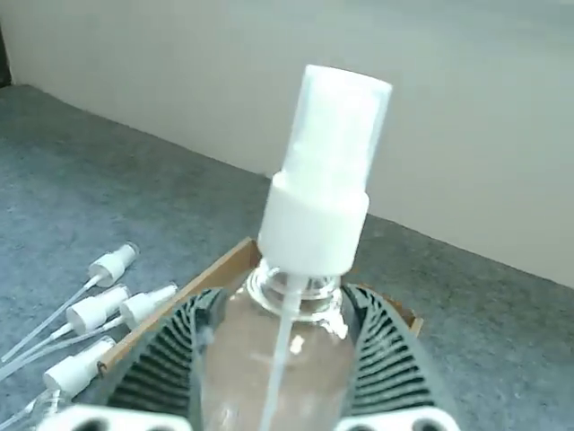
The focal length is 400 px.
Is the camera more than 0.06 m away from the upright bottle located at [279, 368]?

Yes

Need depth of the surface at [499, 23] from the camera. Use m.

0.338

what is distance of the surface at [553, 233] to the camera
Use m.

0.394

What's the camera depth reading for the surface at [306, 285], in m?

0.094

